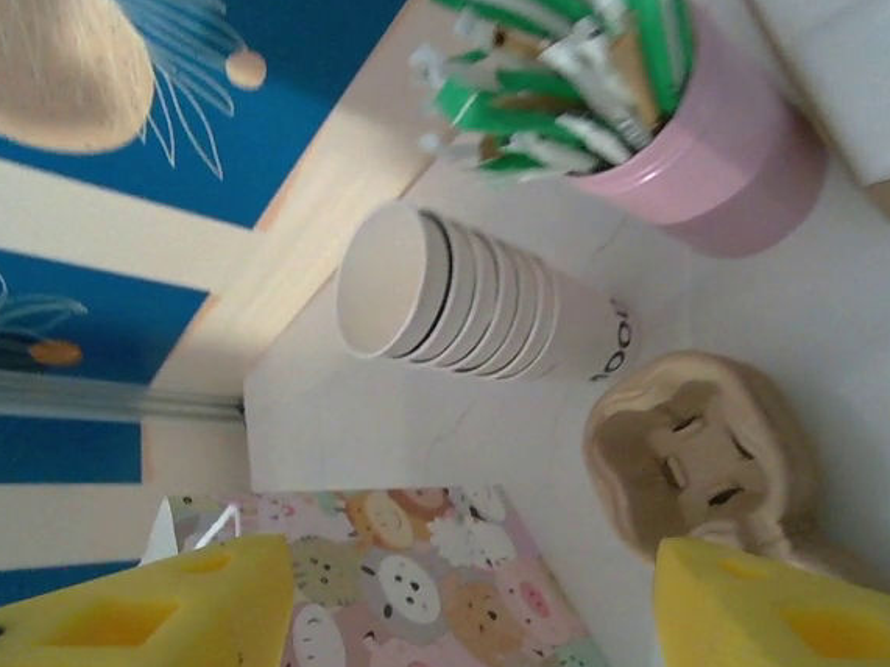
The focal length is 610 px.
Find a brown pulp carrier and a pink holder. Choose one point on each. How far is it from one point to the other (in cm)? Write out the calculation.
Brown pulp carrier: pixel (702, 455), depth ~ 35.2 cm
Pink holder: pixel (702, 159), depth ~ 29.9 cm
Offset in the image plane ~ 15.6 cm
Depth offset = 35.2 - 29.9 = 5.3 cm
Distance = sqrt(offset in the image plane**2 + depth offset**2) = sqrt(15.6**2 + 5.3**2) = 16.5 cm
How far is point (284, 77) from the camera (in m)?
0.555
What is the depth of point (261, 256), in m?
0.748
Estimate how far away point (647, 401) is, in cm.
34.6
